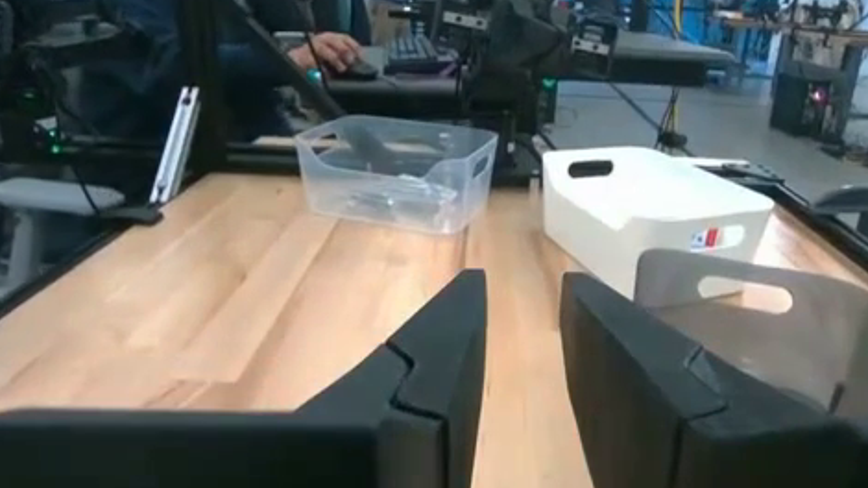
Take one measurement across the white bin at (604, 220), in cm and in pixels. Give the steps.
Actual span ≈ 20.5 cm
Edge pixels: (543, 223), (765, 223)
Span in pixels = 765 - 543 = 222 px
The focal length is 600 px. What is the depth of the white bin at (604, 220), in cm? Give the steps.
Distance = focal length * actual span / span in pixels = 600 * 20.5 / 222 = 55.4 cm
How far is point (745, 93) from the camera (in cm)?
548.8
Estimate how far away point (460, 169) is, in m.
0.594
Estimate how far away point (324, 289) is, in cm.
49.2
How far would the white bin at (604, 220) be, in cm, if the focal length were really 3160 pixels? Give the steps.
Distance = focal length * actual span / span in pixels = 3160 * 20.5 / 222 = 291.8 cm
